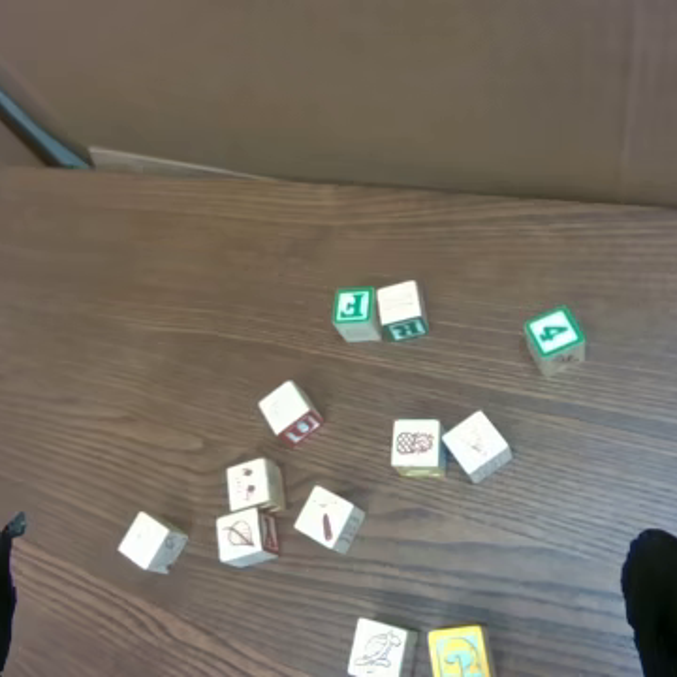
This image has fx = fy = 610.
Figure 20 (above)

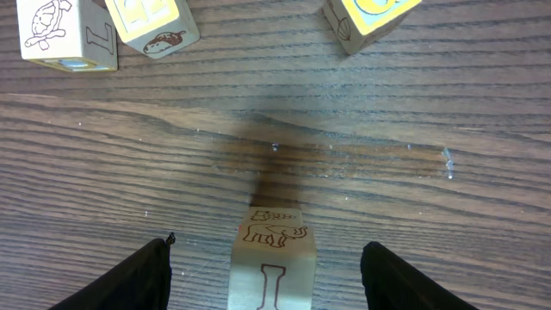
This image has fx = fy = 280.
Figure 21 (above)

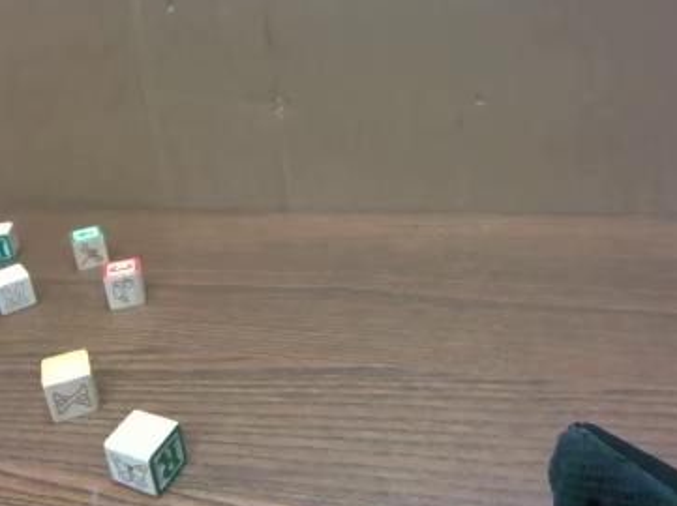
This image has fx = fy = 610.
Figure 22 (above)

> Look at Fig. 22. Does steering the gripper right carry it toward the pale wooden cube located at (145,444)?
nope
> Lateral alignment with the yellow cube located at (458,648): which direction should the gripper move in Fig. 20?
right
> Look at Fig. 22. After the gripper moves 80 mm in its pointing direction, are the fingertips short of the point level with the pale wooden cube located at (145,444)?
yep
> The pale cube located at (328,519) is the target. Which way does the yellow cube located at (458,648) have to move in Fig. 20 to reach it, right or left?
left
